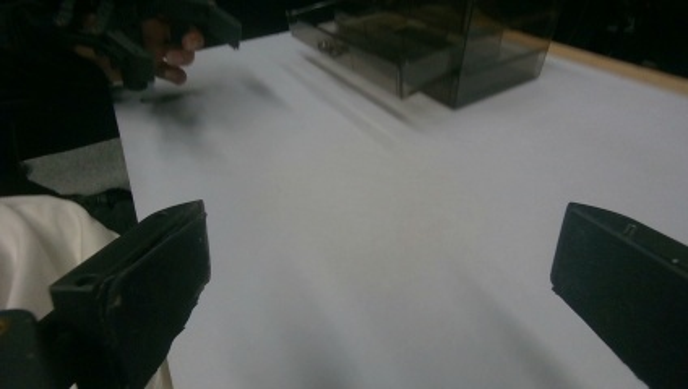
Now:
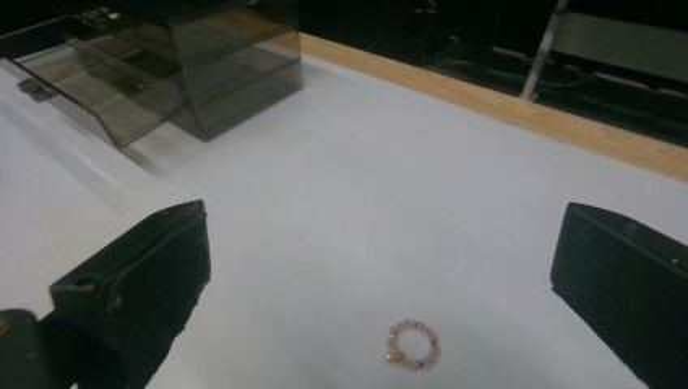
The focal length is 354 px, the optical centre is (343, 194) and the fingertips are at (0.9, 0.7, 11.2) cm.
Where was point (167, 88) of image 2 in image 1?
[439, 58]
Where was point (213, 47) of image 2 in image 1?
[490, 25]
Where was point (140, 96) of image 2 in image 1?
[414, 63]
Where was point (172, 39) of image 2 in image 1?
[468, 11]
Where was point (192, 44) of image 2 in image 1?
[478, 19]
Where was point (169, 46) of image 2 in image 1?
[455, 19]
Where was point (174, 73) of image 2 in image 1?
[447, 46]
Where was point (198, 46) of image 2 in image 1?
[481, 22]
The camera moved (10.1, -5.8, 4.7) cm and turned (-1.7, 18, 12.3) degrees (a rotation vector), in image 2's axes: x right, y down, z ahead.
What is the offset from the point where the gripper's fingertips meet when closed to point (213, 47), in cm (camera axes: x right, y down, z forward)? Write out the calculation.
Same point in image 1: (490, 25)
Lens distortion: small
Corrected for the turn = (490, 25) rotated by (1.7, -18, -12.3) degrees = (336, 8)
Shift in x = 336 - 213 = 123 px
Pixels from centre = 336 - 343 = -7 px
Depth = (focal length * move right - pixels from centre * move ahead) / shift = (354 * 10.1 - (-7) * 4.7) / 123 = (3575.4 - (-32.9)) / 123 = 3608.3 / 123 = 29.3 cm
Right of the camera = (x - centre x) * depth / focal length = (213 - 343) * 29.3 / 354 = -10.8 cm
Down from the camera = (y - centre y) * depth / focal length = (47 - 194) * 29.3 / 354 = -12.2 cm
From the fingertips = (right, down, depth) - fingertips = (-10.8, -12.2, 29.3) - (0.9, 0.7, 11.2) = (-11.7, -12.9, 18.1) cm
Would the fingertips close on that exact spot? no
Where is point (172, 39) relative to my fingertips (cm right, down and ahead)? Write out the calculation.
Same point in image 1: (468, 11)
Lens distortion: small
Corrected for the turn = (468, 11) rotated by (1.7, -18, -12.3) degrees = (313, -5)
Shift in x = 313 - 172 = 141 px
Pixels from centre = 313 - 343 = -30 px
Depth = (focal length * move right - pixels from centre * move ahead) / shift = (354 * 10.1 - (-30) * 4.7) / 141 = (3575.4 - (-141)) / 141 = 3716.4 / 141 = 26.4 cm
Right of the camera = (x - centre x) * depth / focal length = (172 - 343) * 26.4 / 354 = -12.8 cm
Down from the camera = (y - centre y) * depth / focal length = (39 - 194) * 26.4 / 354 = -11.6 cm
From the fingertips = (right, down, depth) - fingertips = (-12.8, -11.6, 26.4) - (0.9, 0.7, 11.2) = (-13.7, -12.3, 15.2) cm
Would the fingertips close on that exact spot? no
